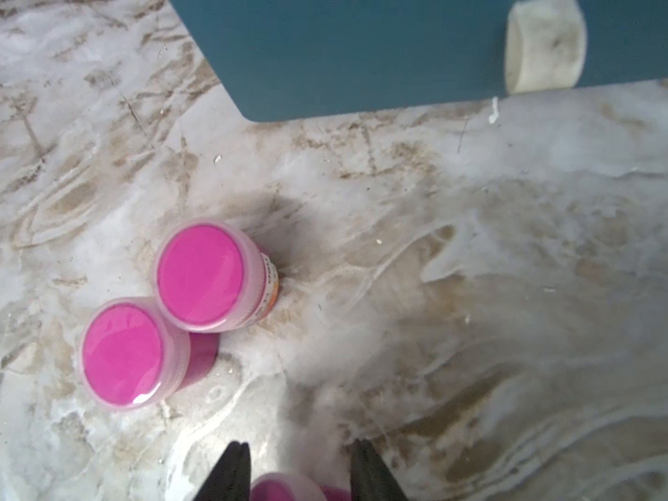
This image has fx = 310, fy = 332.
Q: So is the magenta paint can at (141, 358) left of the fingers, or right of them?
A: left
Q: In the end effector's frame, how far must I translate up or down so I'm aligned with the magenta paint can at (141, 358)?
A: 2.4 cm up
